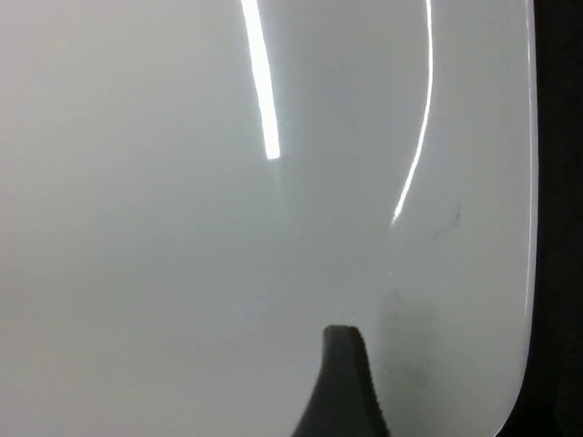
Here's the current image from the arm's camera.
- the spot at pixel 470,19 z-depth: 14.9 cm
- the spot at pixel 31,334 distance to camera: 19.2 cm
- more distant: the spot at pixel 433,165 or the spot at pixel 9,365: the spot at pixel 9,365
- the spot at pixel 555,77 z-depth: 14.9 cm
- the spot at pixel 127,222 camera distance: 17.9 cm
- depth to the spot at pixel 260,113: 16.6 cm
